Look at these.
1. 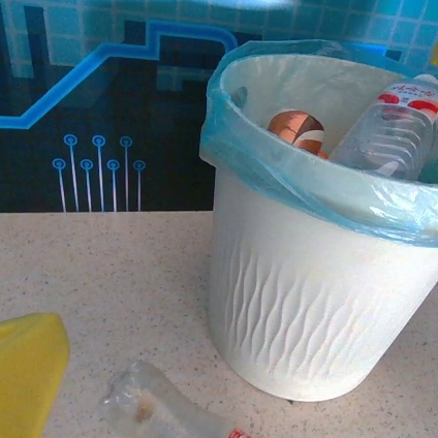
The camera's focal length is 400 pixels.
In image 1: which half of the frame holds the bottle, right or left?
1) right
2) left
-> 1
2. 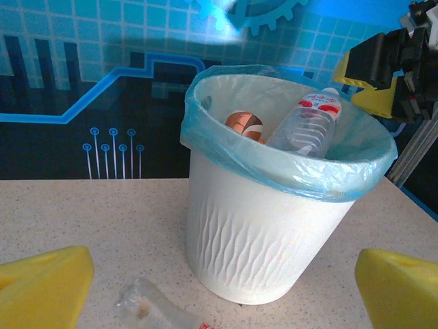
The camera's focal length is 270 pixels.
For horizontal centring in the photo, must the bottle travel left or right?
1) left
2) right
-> 1
